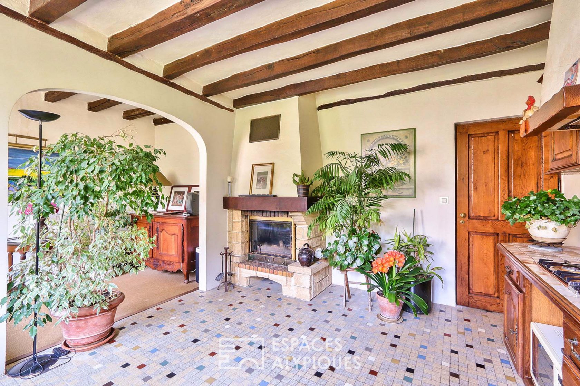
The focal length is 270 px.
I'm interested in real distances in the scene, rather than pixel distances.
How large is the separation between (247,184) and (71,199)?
6.81 ft

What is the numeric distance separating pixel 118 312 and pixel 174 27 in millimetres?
2841

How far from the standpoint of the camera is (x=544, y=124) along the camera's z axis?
1.40m

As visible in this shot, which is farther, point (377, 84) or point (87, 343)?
point (377, 84)

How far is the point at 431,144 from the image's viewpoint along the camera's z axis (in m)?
3.11

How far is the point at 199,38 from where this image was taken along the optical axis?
2.45 m

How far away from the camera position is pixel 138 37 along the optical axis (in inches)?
88.4

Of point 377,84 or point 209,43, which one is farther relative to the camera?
point 377,84

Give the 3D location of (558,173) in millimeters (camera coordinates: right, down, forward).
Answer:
(2511, -179, 2520)

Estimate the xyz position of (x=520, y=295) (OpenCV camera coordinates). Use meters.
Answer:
(1.48, 0.66, 1.74)

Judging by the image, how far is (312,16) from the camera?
6.70ft

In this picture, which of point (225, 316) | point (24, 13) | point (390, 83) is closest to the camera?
point (24, 13)

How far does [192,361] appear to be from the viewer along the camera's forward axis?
2.02 m

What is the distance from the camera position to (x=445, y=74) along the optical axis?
2.97 meters

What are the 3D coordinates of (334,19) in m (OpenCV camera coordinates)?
(0.33, -1.28, 1.99)

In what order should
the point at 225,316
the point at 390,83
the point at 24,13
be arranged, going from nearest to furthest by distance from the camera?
1. the point at 24,13
2. the point at 225,316
3. the point at 390,83

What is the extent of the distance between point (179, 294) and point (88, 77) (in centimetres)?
252

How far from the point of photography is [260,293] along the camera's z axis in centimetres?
340

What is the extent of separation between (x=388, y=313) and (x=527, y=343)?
1102 mm

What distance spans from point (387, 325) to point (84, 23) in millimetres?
3767

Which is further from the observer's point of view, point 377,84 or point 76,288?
point 377,84

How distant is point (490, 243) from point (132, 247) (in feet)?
11.9

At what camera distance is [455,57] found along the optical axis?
250cm
